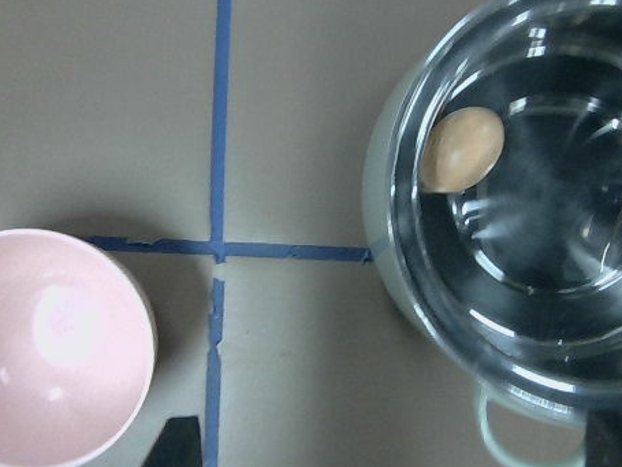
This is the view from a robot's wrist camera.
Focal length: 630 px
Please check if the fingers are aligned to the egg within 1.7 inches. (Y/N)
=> N
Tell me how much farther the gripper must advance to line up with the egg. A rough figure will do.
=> The egg is 9 inches ahead.
